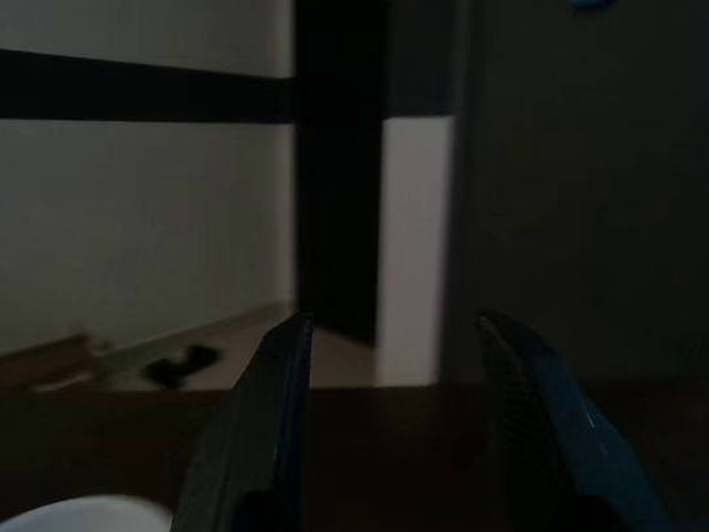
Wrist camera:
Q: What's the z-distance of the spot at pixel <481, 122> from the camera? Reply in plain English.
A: 93.8 cm or so.
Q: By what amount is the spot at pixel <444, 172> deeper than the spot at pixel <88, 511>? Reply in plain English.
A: 56.0 cm more distance.
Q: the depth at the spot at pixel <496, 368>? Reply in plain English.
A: Roughly 9.4 cm from the viewpoint.
